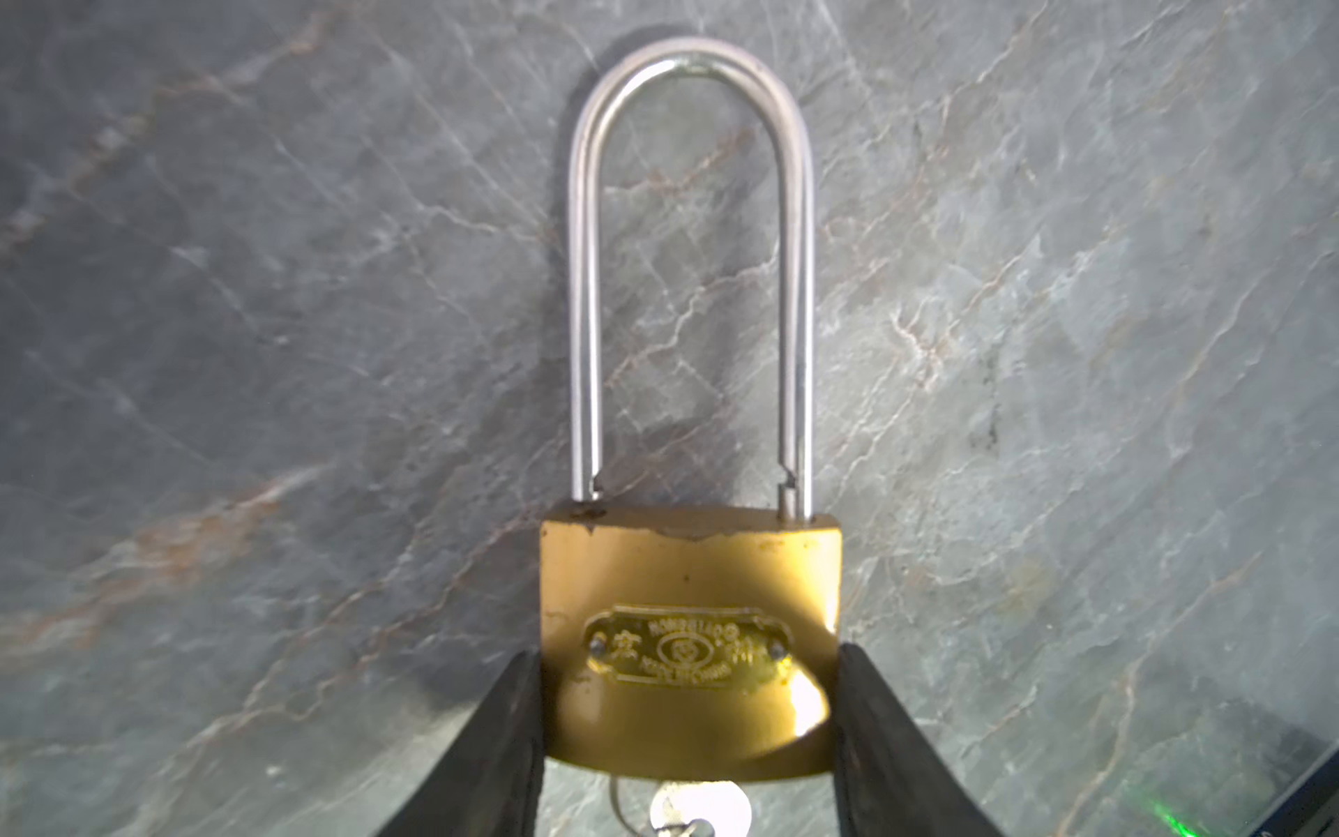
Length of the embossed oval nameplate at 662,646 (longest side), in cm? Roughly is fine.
4 centimeters

